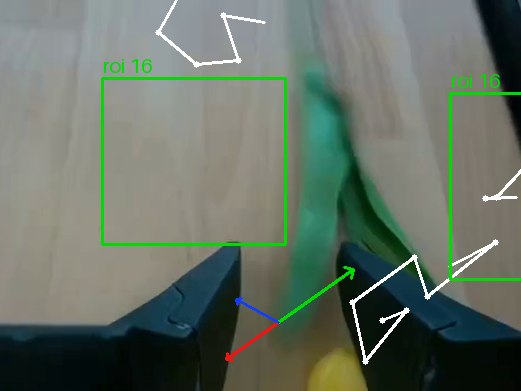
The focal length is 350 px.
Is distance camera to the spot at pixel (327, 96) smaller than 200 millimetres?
Yes.

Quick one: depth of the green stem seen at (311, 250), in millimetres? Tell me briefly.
I'd say 118 millimetres.

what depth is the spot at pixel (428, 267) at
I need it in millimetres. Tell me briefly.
It's roughly 128 millimetres from the lens.

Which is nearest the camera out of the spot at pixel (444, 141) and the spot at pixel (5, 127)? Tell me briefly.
The spot at pixel (5, 127), by the look of it.

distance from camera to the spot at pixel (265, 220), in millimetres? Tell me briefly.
About 124 millimetres.

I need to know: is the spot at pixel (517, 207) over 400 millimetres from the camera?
No.

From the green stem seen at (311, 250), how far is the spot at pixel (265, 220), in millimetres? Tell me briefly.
They're about 19 millimetres apart.

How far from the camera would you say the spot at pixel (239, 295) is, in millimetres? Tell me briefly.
About 101 millimetres from the camera.

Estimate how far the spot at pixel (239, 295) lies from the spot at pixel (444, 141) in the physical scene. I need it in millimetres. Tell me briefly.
Best guess: 111 millimetres.

